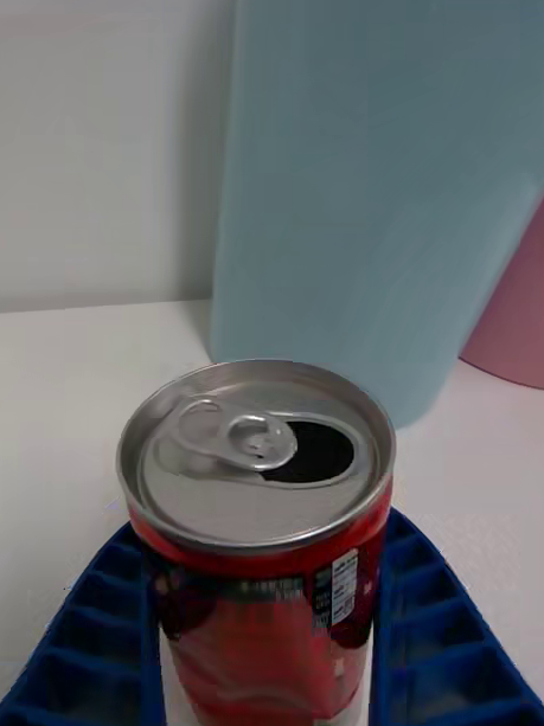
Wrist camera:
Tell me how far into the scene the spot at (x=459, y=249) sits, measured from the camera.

approximately 7.5 in

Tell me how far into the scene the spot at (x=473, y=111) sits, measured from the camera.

approximately 6.2 in

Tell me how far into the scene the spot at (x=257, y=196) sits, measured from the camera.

approximately 7.9 in

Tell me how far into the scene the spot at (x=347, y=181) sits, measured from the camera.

approximately 7.0 in

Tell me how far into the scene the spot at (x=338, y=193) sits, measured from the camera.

approximately 7.1 in

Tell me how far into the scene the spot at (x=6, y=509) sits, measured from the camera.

approximately 7.1 in

